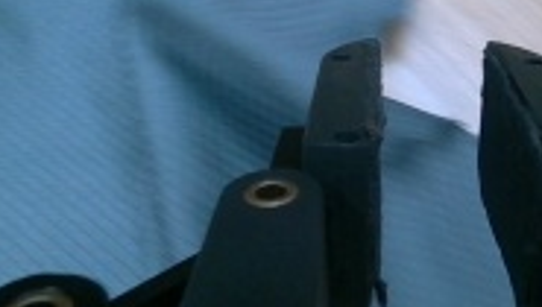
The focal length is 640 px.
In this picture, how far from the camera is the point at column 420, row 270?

Maybe 0.160 meters.

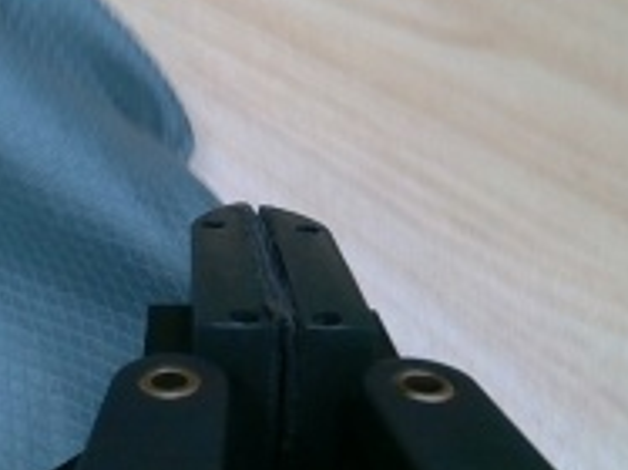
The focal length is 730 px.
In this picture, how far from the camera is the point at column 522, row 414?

Maybe 0.160 meters.

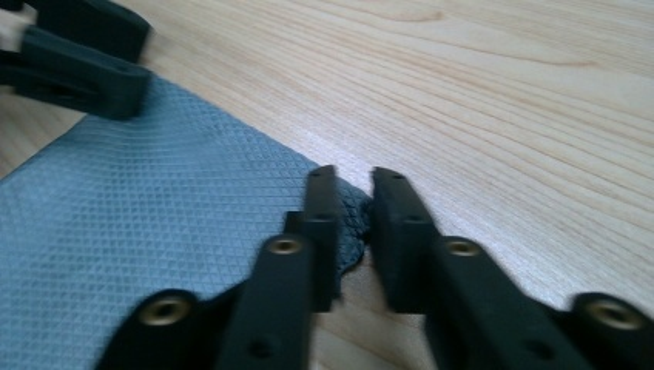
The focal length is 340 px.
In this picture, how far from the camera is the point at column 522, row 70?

Maybe 0.135 meters.

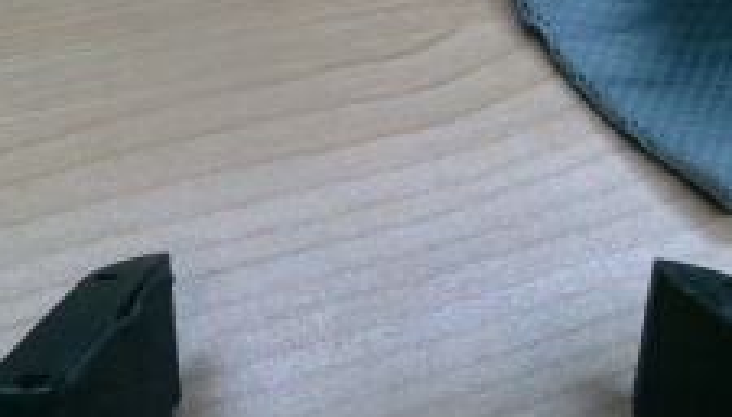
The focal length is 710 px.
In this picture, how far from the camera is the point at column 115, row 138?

Maybe 0.129 meters.

